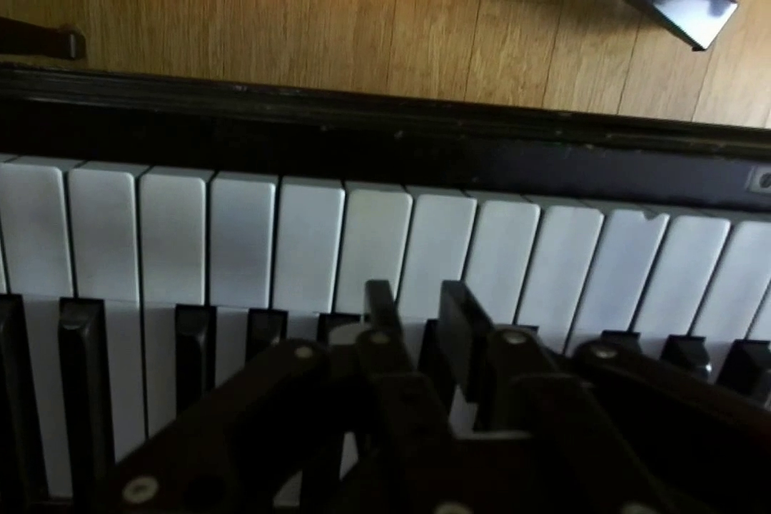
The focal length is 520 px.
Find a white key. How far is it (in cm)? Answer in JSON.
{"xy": [632, 227], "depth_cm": 18.6}
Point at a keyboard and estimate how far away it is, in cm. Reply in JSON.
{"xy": [150, 263], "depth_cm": 18.4}
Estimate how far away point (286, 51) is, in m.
0.83
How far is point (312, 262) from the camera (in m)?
0.19
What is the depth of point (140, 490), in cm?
8.1
